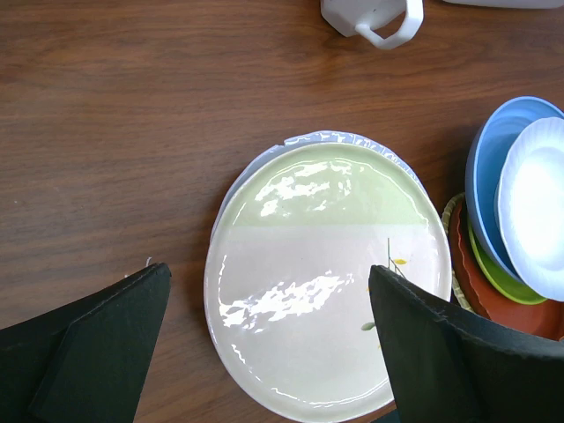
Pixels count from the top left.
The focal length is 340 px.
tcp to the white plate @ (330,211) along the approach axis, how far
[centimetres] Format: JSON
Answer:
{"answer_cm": 9.7}
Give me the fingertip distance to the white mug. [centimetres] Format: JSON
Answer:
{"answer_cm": 26.3}
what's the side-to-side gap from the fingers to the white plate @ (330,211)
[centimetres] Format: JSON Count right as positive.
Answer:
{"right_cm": 4.1}
